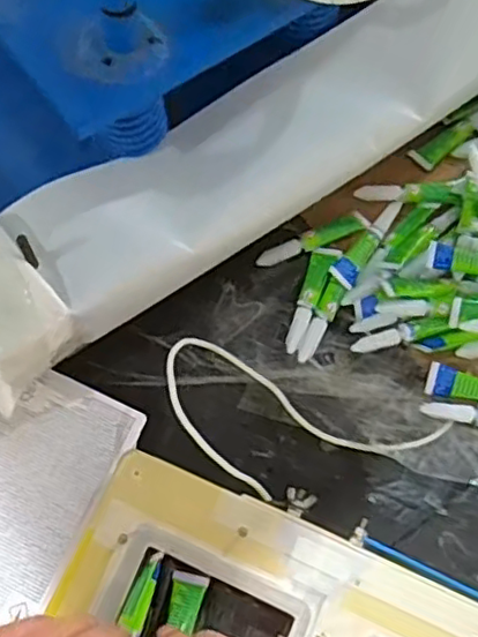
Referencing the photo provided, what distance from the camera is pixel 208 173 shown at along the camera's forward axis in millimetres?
433

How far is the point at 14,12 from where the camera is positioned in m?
0.390

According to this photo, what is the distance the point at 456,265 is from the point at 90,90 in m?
0.262

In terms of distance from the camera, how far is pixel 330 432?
46.7cm

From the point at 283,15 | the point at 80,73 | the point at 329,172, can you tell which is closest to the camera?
the point at 80,73

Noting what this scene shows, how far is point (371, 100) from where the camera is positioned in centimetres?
46.0

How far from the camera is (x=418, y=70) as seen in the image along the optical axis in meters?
0.461

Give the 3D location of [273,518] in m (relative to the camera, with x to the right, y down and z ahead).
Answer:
(0.019, 0.113, 0.410)

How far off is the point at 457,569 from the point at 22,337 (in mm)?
293

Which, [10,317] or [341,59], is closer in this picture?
[10,317]

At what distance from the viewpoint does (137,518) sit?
0.404 m

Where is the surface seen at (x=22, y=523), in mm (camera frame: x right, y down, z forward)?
(-126, 119, 410)

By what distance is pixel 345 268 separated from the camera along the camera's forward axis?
1.629ft

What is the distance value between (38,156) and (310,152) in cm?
17.0

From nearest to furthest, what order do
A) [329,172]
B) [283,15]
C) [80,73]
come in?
[80,73], [283,15], [329,172]

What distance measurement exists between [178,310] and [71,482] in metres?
0.138

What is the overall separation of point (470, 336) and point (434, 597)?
0.162m

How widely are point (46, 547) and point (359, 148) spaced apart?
310 mm

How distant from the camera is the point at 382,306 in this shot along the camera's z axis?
19.00 inches

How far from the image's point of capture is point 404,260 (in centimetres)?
48.8

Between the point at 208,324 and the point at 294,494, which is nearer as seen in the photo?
the point at 294,494

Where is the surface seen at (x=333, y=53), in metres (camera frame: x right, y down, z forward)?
(0.059, -0.167, 0.453)

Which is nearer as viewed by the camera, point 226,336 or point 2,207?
point 2,207
